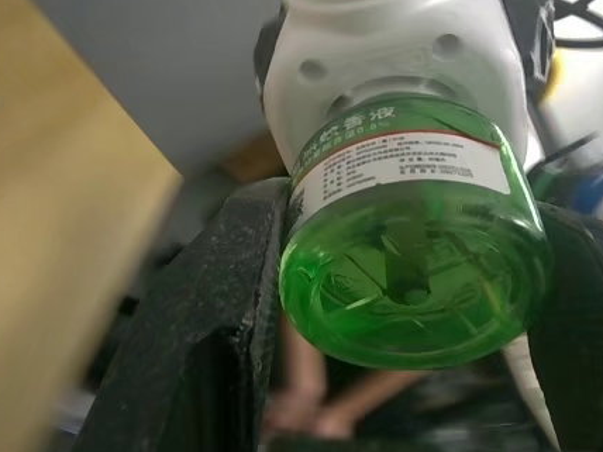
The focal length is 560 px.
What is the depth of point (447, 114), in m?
0.088
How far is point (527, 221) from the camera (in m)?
0.075
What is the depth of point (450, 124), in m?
0.086
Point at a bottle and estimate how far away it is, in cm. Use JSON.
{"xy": [416, 259], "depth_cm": 8.0}
